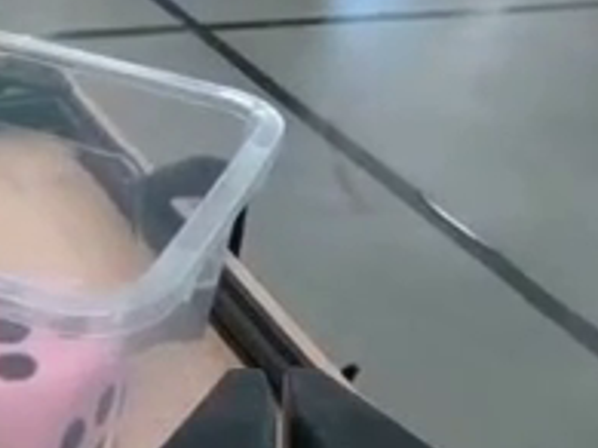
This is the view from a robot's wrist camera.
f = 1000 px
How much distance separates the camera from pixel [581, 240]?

Roughly 2546 mm.

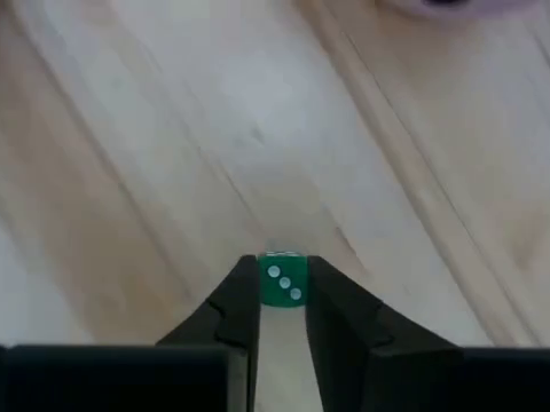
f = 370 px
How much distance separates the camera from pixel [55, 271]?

Roughly 115 mm.

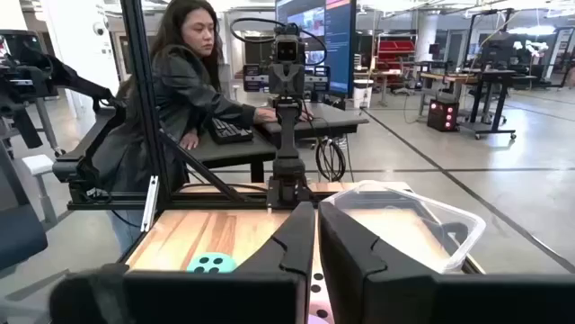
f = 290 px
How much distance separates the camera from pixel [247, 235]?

Roughly 727 mm.

